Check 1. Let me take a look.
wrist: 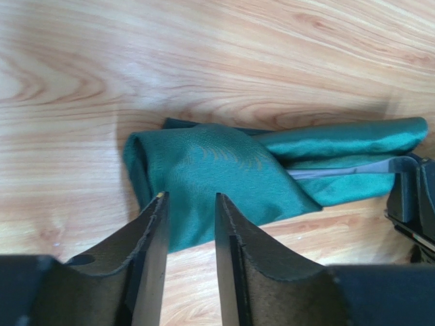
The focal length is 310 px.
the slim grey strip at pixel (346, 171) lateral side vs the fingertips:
Right.
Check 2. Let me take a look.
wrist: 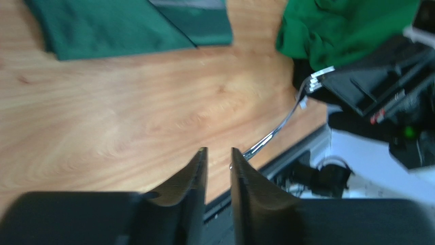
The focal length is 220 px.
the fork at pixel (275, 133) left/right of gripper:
Right.
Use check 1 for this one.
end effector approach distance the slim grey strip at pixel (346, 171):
7.3 centimetres.
